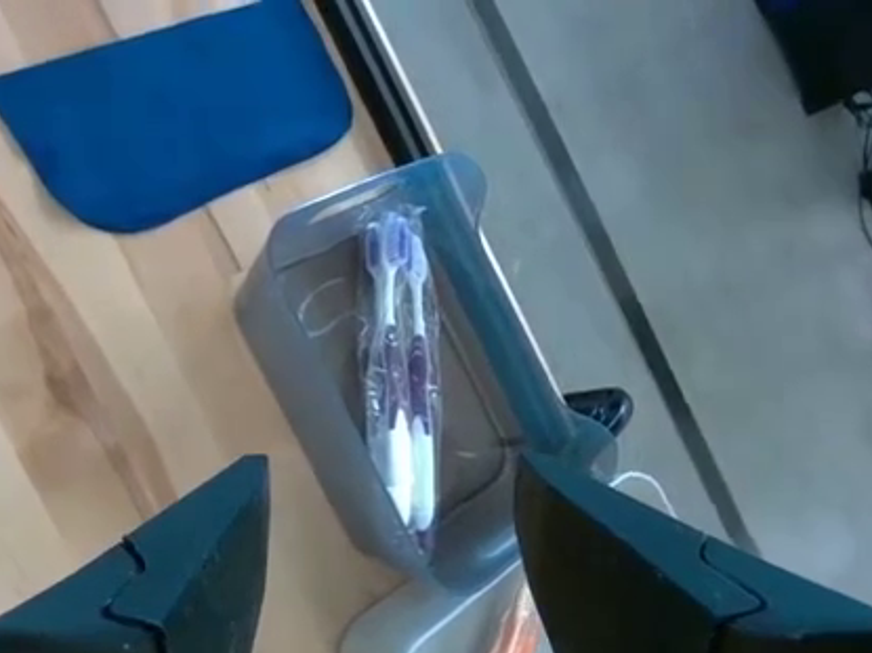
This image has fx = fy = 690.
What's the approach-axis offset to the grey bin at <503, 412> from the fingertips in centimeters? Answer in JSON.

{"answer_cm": 29.9}

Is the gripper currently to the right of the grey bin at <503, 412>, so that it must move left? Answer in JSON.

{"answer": false}

